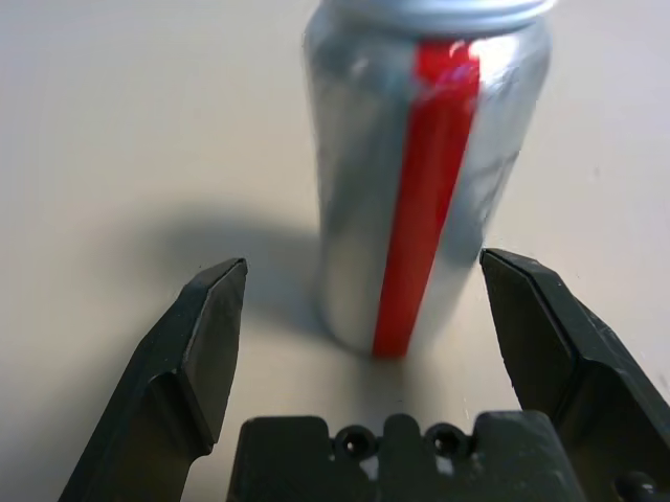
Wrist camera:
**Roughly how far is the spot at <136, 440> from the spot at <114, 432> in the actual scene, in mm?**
4 mm.

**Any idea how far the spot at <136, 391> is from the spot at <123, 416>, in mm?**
5 mm.

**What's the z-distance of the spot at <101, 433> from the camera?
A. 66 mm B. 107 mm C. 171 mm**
A. 66 mm

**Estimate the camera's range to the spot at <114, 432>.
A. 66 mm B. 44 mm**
A. 66 mm

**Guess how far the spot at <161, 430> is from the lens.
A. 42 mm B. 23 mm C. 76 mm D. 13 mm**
C. 76 mm

